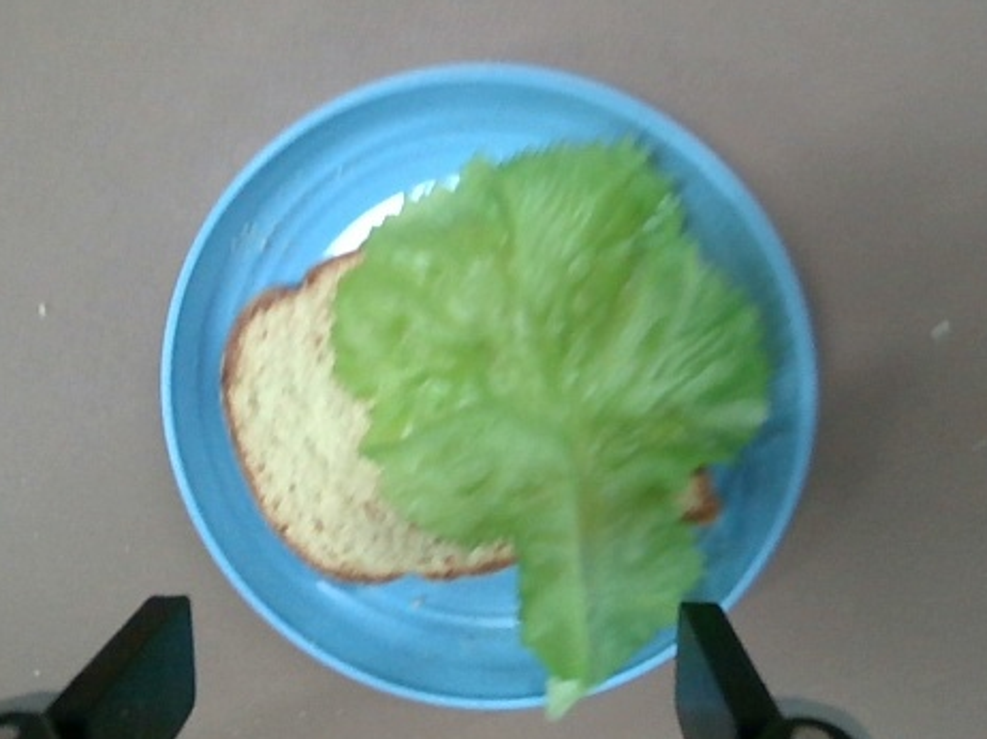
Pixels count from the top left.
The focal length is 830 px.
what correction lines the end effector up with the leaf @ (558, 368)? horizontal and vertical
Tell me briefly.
0.028 m to the right and 0.037 m up, roughly.
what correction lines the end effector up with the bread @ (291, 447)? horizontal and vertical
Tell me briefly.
0.053 m to the left and 0.008 m up, roughly.
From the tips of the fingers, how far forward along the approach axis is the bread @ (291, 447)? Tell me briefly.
Something like 0.098 m.
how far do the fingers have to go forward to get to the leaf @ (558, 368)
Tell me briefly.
Estimated 0.076 m.
